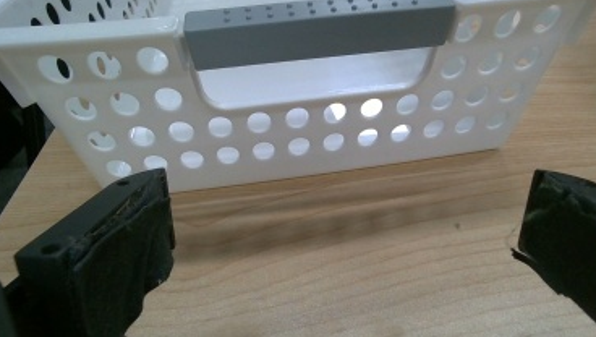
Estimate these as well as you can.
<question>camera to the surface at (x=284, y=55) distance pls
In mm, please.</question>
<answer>108 millimeters.</answer>
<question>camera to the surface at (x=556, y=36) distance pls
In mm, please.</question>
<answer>125 millimeters.</answer>
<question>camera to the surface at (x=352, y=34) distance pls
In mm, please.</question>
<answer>104 millimeters.</answer>
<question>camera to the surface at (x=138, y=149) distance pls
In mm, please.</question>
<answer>140 millimeters.</answer>
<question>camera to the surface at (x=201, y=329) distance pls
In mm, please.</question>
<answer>120 millimeters.</answer>
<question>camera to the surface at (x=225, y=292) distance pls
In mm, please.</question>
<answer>129 millimeters.</answer>
